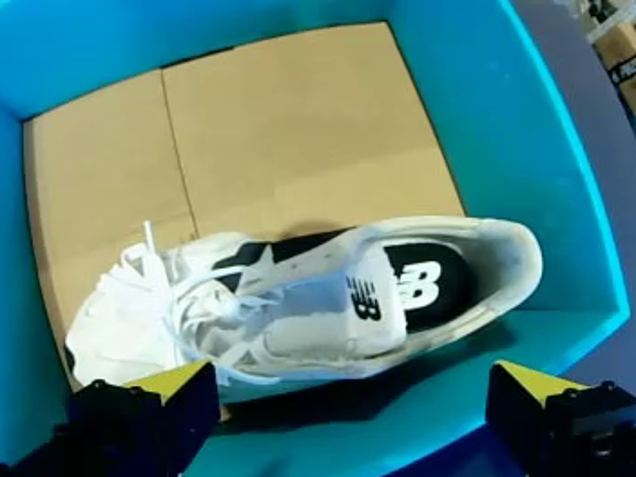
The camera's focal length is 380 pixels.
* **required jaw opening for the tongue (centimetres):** 4.1
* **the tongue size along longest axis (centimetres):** 6.7
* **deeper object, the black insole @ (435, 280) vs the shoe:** black insole
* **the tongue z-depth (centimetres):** 17.9
